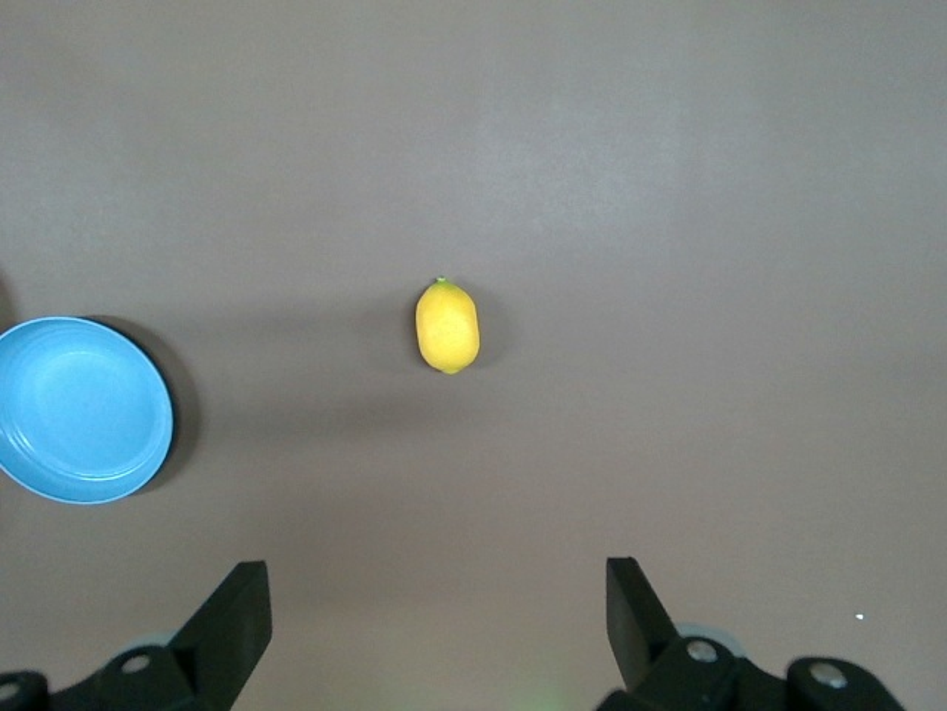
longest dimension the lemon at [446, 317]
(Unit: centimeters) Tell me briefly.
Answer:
Roughly 8.8 cm.
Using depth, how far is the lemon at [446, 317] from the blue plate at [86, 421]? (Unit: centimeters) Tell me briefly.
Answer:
Close to 39.6 cm.
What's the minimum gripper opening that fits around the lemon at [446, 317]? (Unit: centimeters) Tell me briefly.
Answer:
It's about 5.7 cm across.
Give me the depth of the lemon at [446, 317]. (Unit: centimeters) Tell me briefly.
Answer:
Somewhere near 52.4 cm.
